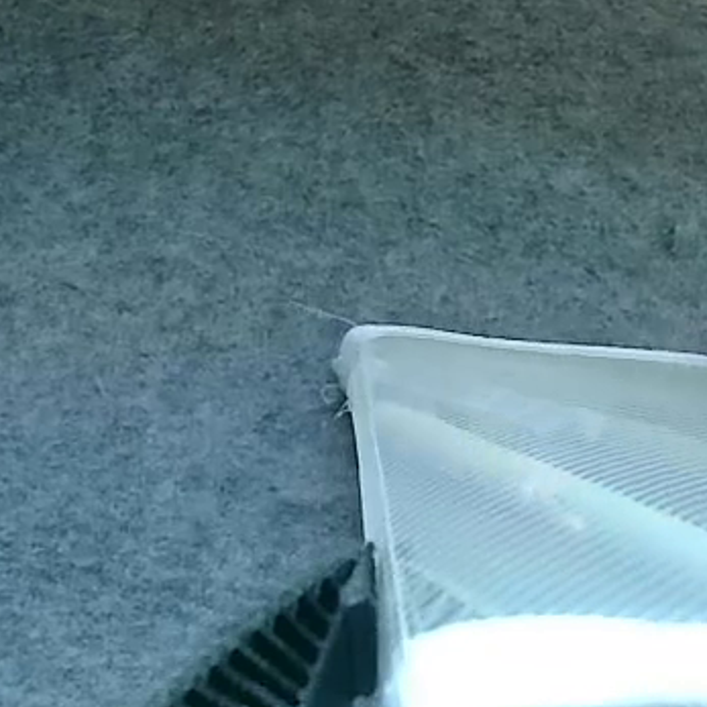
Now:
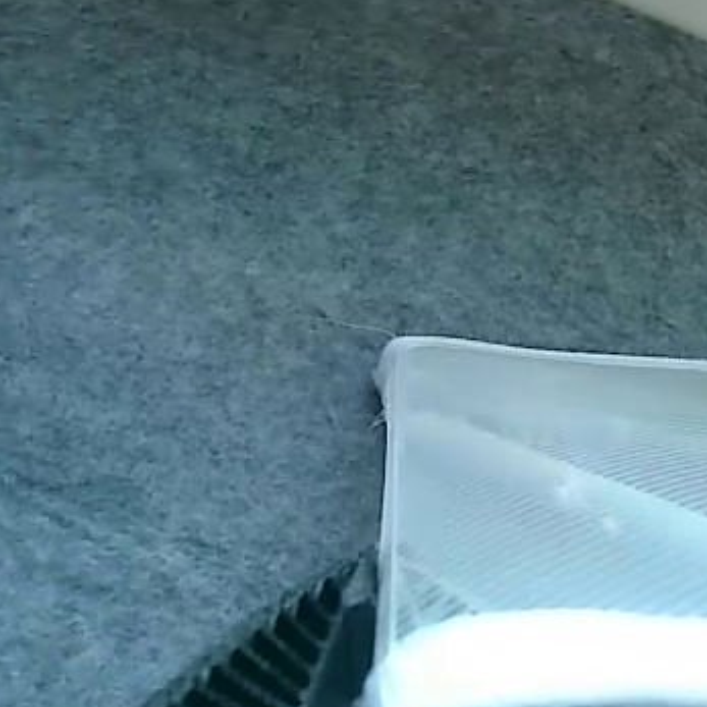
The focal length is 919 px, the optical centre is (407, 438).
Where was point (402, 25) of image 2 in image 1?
out of view
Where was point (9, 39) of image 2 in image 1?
out of view
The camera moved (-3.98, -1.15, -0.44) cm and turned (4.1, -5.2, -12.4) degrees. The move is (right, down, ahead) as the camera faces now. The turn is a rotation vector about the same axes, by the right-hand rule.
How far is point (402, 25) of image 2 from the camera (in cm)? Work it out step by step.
In image 1: out of view, so can't triangulate
Estimated depth ≈ 40.1 cm
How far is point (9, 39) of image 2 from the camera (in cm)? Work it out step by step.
In image 1: out of view, so can't triangulate
Estimated depth ≈ 35.2 cm
